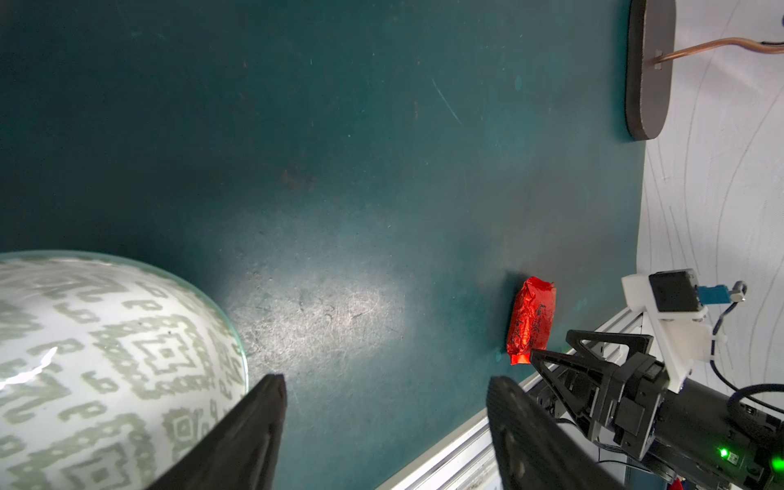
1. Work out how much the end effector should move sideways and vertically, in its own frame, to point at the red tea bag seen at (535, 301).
In the gripper's own frame, pointing the fingers straight at the red tea bag seen at (535, 301) calls for a shift of 6.3 inches to the right and 4.1 inches down.
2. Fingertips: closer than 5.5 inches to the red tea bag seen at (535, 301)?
no
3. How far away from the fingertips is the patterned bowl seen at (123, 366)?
About 5.3 inches straight-line.
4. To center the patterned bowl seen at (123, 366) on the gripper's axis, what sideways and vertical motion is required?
Move 5.1 inches to the left and 1.0 inches down.
